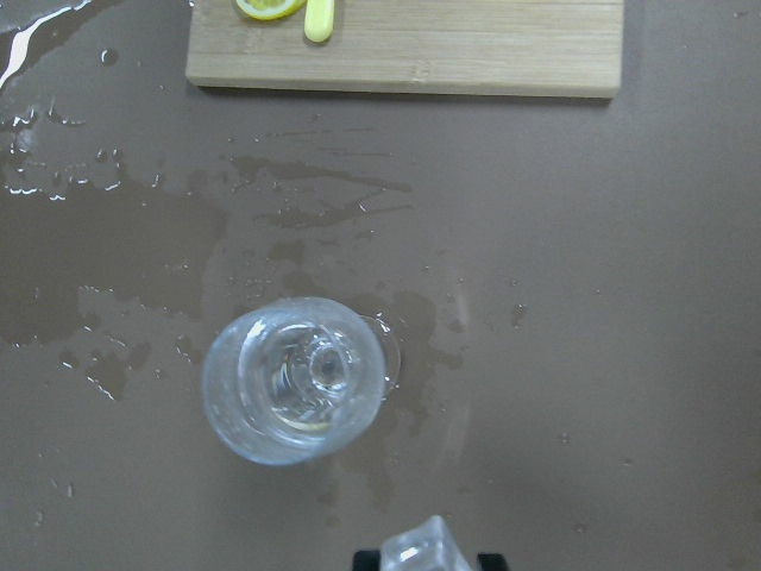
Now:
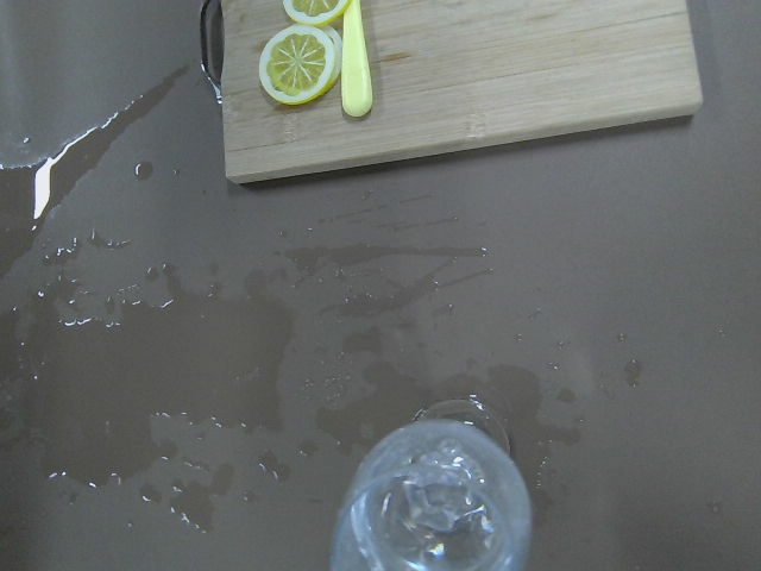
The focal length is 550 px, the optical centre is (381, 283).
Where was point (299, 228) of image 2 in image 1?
[246, 138]
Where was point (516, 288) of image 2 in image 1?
[431, 225]
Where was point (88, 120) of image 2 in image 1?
[63, 1]
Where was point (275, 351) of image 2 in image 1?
[206, 247]
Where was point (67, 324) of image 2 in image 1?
[12, 191]
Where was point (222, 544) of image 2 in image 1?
[129, 412]
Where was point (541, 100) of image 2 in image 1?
[483, 59]
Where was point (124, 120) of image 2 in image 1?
[98, 5]
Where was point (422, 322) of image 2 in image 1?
[343, 242]
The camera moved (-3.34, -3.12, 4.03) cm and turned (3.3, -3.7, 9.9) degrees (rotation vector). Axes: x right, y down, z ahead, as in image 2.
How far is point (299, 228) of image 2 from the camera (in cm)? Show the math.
In image 1: (246, 138)
Lens distortion: small
Corrected for the turn = (246, 138) rotated by (-3.3, 3.7, -9.9) degrees = (265, 195)
Shift in x = 265 − 299 = -34 px
Pixels from centre = 265 − 381 = -116 px
Depth = (focal length × move right − pixels from centre × move ahead) ÷ shift = (550 × (-3.34) − (-116) × 4.03) ÷ (-34) = (-1837 − (-467.48)) ÷ (-34) = -1369.52 ÷ (-34) = 40.3 cm
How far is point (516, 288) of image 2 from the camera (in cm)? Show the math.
In image 1: (431, 225)
Lens distortion: small
Corrected for the turn = (431, 225) rotated by (-3.3, 3.7, -9.9) degrees = (459, 246)
Shift in x = 459 − 516 = -57 px
Pixels from centre = 459 − 381 = 78 px
Depth = (focal length × move right − pixels from centre × move ahead) ÷ shift = (550 × (-3.34) − 78 × 4.03) ÷ (-57) = (-1837 − 314.34) ÷ (-57) = -2151.34 ÷ (-57) = 37.7 cm
